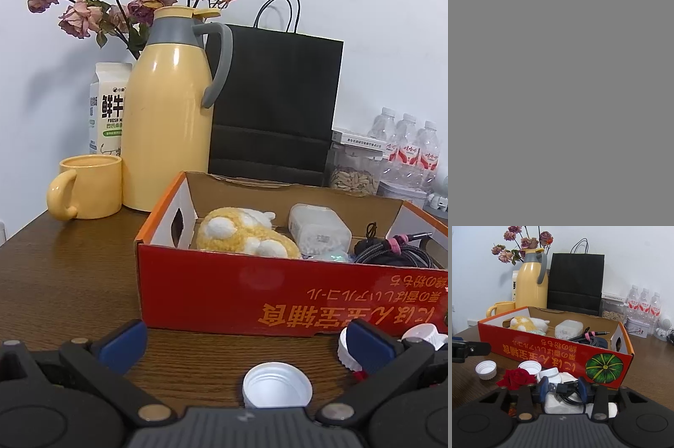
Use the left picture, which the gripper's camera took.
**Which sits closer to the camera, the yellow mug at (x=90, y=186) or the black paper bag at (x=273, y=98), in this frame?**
yellow mug

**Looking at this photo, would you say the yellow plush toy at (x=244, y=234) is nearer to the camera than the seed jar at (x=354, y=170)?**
Yes.

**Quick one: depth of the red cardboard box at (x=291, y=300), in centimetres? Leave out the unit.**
20.8

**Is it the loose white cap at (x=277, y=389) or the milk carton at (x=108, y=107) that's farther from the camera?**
milk carton

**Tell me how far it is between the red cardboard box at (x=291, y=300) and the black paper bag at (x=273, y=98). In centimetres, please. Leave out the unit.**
43.5

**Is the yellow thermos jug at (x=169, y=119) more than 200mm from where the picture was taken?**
Yes.

